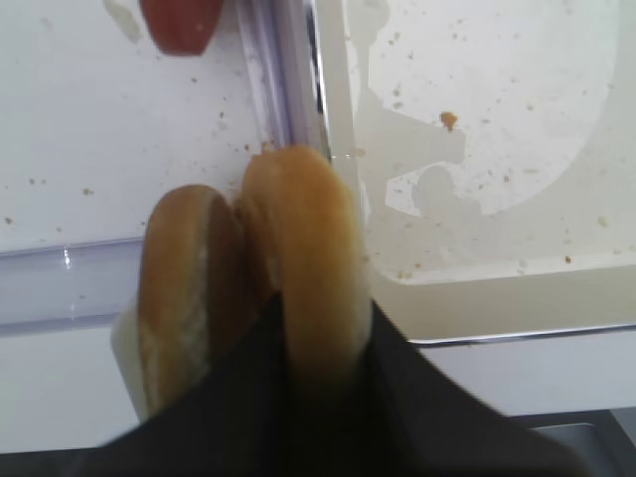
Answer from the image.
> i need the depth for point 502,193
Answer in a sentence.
It's roughly 172 millimetres from the lens.
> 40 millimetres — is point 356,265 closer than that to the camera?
no
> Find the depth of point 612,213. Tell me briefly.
Looks like 174 millimetres.
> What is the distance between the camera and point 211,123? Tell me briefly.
About 167 millimetres.
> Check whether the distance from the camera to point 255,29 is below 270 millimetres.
yes
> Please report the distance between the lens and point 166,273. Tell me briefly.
Close to 104 millimetres.
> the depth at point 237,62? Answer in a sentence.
It's 160 millimetres away.
